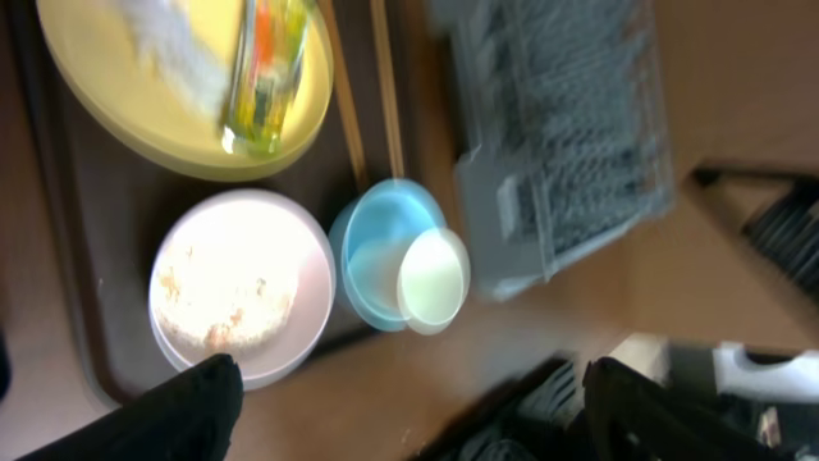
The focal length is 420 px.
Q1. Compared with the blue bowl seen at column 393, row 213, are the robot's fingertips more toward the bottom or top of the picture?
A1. bottom

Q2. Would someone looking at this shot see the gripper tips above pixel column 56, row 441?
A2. yes

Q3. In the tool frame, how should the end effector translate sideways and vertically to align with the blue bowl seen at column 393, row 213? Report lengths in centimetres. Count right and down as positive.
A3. [-1.7, 8.4]

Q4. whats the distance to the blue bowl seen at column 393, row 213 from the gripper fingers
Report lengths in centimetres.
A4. 29.7

